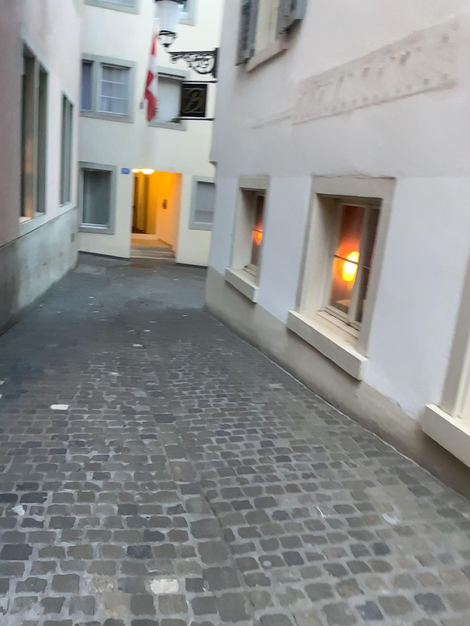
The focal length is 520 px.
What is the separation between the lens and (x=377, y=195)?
3439 mm

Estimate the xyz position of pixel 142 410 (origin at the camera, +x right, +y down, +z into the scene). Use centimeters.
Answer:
(-62, 70, 349)

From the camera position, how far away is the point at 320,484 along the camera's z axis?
258cm

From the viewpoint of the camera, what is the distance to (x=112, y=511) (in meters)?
2.20

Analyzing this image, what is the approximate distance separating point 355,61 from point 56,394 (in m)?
3.15

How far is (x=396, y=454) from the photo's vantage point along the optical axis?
2.96 meters

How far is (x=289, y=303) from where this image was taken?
190 inches

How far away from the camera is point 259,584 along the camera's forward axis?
1.84 metres

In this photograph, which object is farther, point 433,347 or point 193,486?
point 433,347

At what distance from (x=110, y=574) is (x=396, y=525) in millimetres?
1206

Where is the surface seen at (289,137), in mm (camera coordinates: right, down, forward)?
(518, -1602, 4934)

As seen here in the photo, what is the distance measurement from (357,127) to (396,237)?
1006 mm

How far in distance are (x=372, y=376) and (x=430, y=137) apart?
1.48 m

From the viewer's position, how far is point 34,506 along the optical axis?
2.18m

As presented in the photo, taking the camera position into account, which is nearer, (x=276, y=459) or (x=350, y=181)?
(x=276, y=459)

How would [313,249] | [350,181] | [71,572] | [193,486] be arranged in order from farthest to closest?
[313,249], [350,181], [193,486], [71,572]

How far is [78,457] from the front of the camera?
269 centimetres

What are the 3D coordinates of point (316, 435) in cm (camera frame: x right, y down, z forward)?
(51, 80, 323)

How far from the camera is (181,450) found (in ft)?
9.57

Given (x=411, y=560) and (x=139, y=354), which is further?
(x=139, y=354)

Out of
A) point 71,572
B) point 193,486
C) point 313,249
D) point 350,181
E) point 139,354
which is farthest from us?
point 139,354

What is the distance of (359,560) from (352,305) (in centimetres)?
248

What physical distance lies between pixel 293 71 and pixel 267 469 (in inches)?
148
